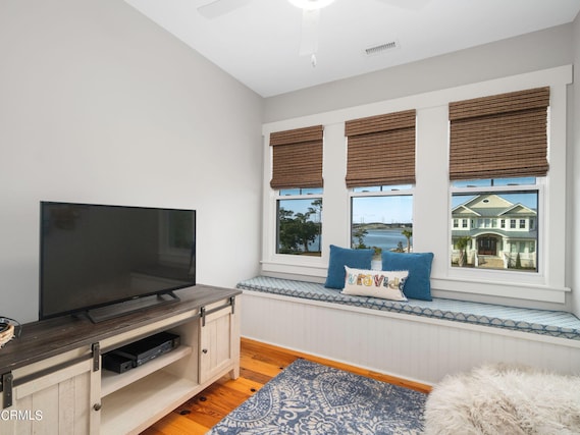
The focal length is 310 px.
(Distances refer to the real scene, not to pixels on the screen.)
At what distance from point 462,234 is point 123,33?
3170mm

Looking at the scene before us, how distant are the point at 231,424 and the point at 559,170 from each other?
2955mm

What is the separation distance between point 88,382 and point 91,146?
140cm

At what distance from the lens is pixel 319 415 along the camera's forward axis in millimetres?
1986

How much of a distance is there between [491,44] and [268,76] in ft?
6.58

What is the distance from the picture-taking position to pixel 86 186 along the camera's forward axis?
1920 mm

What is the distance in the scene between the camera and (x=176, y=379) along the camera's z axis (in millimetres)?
2051

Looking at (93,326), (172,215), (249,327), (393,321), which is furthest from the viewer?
(249,327)

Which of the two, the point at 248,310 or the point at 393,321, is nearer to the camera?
the point at 393,321

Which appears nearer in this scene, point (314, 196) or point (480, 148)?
point (480, 148)

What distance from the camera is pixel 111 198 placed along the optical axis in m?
2.07

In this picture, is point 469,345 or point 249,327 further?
point 249,327

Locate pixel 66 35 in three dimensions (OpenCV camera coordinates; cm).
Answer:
(-136, -111, 182)

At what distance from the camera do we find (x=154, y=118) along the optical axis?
237 centimetres

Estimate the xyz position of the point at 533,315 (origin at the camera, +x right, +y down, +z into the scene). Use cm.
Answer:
(178, 72, 235)

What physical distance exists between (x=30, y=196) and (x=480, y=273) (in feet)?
10.9

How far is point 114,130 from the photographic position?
2094 millimetres

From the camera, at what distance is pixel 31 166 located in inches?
65.1

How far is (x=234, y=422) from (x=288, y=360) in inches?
38.1

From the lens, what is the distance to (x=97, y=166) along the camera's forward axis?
198 centimetres

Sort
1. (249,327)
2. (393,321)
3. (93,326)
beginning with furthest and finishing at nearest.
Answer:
(249,327), (393,321), (93,326)

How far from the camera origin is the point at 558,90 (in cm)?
247

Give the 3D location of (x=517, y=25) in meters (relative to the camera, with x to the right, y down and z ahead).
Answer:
(1.75, -1.48, 2.45)
